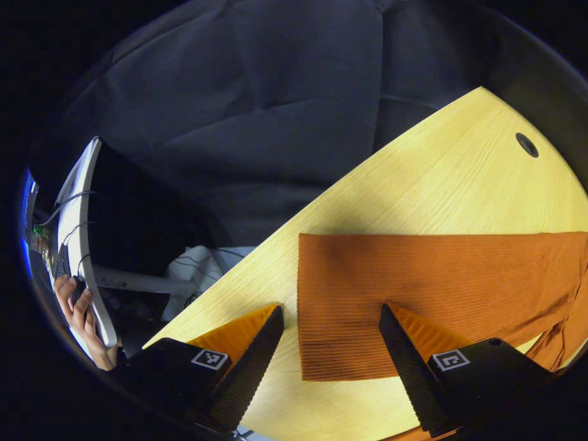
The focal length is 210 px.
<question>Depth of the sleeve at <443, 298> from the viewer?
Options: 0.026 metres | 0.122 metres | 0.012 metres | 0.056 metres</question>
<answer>0.122 metres</answer>
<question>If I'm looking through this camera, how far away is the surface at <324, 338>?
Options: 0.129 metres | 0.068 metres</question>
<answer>0.129 metres</answer>
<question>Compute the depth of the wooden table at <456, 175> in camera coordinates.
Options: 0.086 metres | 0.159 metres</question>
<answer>0.159 metres</answer>
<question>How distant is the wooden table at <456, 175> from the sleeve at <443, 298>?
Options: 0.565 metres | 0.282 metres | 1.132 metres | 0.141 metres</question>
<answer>0.141 metres</answer>
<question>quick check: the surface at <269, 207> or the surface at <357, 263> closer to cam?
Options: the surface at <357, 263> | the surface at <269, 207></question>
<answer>the surface at <357, 263></answer>
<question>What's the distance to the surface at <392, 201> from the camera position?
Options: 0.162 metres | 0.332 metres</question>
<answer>0.162 metres</answer>
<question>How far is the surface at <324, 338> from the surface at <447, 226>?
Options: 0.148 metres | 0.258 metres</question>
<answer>0.148 metres</answer>
